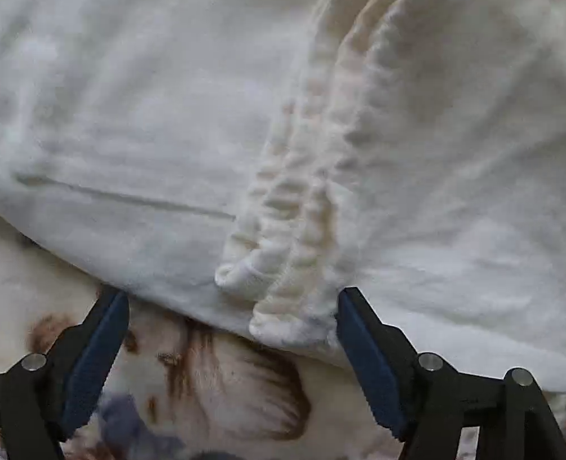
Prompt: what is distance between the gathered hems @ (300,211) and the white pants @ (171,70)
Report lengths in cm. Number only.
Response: 7.6

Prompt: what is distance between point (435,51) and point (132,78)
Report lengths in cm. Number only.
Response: 12.7

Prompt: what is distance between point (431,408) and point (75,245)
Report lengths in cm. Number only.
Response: 13.4

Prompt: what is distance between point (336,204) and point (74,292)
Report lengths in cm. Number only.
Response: 11.4

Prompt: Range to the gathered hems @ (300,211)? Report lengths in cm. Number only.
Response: 12.3

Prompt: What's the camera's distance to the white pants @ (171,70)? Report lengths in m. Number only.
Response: 0.125

